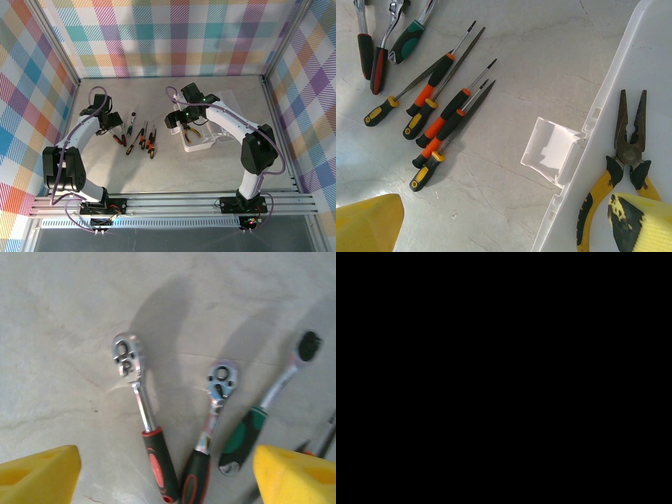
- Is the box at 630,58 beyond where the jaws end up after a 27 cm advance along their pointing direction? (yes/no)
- No.
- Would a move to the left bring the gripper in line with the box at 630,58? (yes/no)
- No.
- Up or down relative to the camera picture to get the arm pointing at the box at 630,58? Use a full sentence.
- For the jaws to point directly at the box at 630,58, the camera frame direction is up.
